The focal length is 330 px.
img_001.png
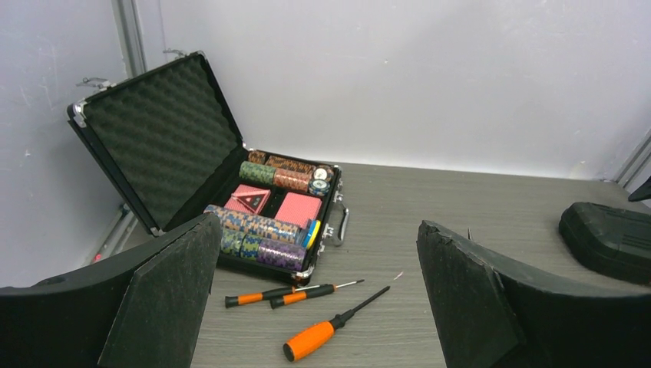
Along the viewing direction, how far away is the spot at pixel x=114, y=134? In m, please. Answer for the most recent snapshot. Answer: Around 0.423 meters
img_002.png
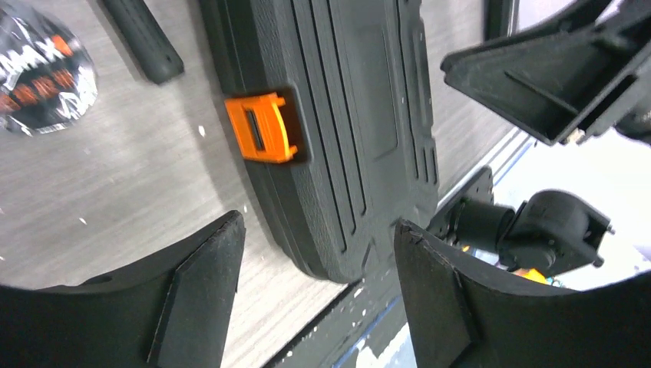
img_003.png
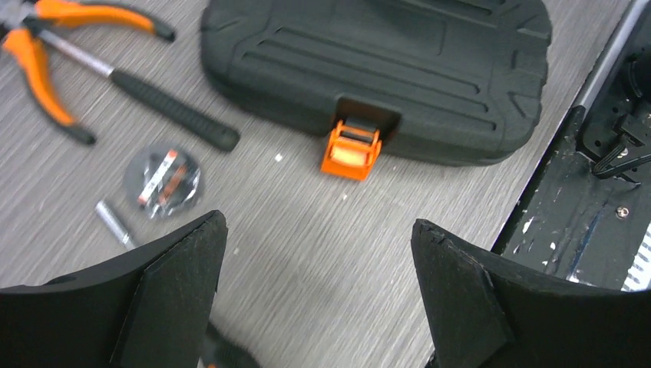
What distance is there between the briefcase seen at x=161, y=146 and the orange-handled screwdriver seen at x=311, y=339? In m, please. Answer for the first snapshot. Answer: Around 0.351 meters
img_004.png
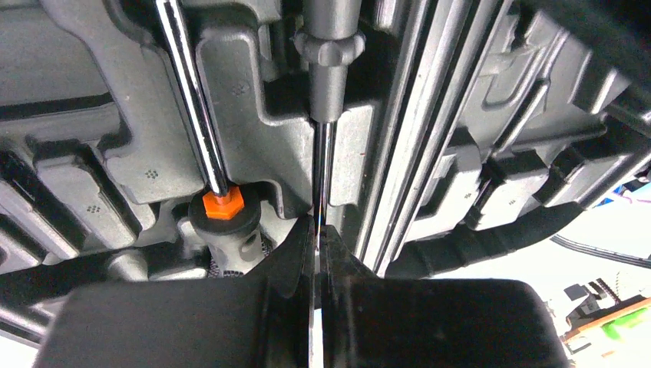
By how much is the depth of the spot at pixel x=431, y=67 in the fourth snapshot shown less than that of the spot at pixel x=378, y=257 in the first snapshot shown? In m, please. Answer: 0.465 meters
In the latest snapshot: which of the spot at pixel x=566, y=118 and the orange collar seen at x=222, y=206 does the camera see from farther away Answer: The spot at pixel x=566, y=118
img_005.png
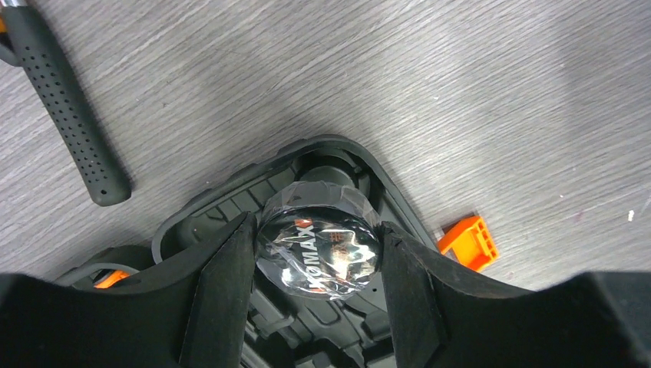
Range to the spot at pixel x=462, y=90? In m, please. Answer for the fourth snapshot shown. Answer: Around 0.090 meters
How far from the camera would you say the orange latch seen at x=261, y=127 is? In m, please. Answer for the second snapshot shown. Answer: Around 0.182 meters
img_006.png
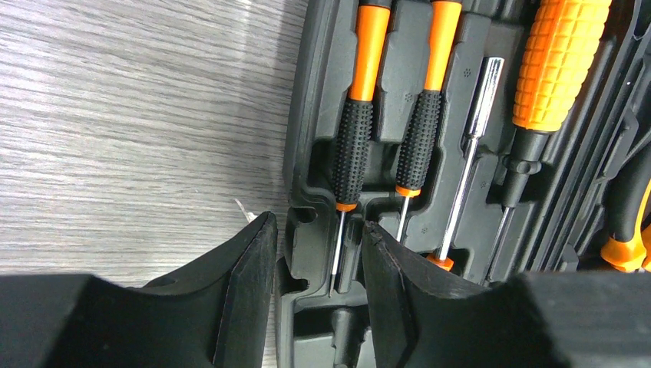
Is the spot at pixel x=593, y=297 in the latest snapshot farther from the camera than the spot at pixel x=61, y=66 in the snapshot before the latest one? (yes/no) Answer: No
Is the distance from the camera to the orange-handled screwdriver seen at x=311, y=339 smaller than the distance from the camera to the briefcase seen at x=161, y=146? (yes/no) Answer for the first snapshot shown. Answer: Yes
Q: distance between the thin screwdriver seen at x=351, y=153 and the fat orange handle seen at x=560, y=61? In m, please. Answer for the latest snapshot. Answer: Around 0.098 meters
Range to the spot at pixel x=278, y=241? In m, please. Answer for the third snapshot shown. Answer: Around 0.260 meters
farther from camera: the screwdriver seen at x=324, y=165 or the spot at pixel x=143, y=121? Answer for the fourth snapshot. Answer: The screwdriver seen at x=324, y=165
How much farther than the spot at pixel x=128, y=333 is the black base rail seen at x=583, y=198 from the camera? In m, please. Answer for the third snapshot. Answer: Around 0.222 meters
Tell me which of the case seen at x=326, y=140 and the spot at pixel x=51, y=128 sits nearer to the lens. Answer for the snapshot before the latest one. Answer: The case seen at x=326, y=140
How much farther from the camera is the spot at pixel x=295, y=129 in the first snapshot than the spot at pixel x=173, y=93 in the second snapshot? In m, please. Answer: 0.564 meters
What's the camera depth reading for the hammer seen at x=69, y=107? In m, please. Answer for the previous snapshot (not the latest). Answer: Around 0.173 meters
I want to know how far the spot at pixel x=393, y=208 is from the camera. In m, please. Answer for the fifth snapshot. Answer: Around 0.185 meters
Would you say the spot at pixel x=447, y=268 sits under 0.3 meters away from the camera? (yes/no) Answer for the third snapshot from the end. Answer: Yes
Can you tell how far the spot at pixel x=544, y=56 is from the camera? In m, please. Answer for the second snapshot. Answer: Around 0.196 meters
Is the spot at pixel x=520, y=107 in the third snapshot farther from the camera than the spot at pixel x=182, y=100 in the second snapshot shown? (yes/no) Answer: Yes
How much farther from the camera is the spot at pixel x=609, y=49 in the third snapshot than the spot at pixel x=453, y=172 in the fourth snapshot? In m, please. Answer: 0.201 meters
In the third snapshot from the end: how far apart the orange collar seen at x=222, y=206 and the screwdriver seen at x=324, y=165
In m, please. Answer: Around 0.033 meters
